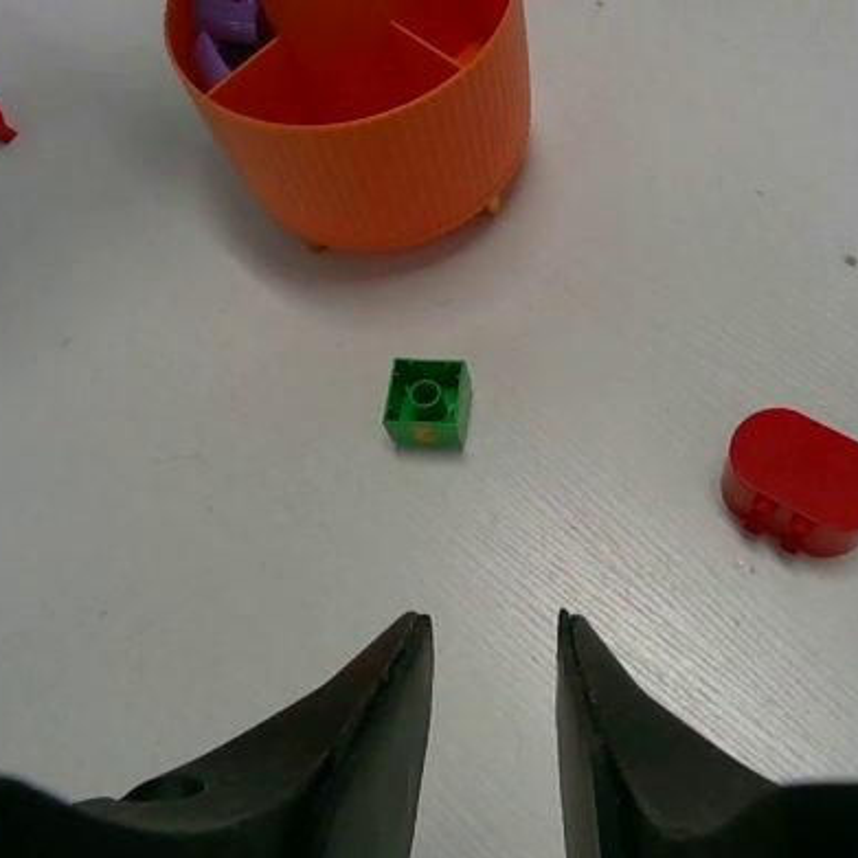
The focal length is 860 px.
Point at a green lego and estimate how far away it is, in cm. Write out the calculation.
Position in the image: (429, 393)
Endpoints: (426, 447), (429, 361)
Size in the image = sqrt((429 - 426)**2 + (447 - 361)**2) = 86 px
Real size ~ 3.7 cm
Depth = focal length * real size / size in the image = 860 * 3.7 / 86 = 37.0 cm
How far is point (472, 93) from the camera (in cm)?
34.1
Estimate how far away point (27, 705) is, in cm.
35.7
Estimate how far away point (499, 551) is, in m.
0.361
